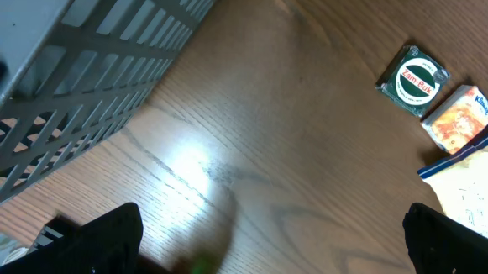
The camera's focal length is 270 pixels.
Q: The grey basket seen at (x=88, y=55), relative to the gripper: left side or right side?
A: left
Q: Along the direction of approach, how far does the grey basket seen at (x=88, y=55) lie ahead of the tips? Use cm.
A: 7.2
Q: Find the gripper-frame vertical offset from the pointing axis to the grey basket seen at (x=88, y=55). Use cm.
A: up 4.2
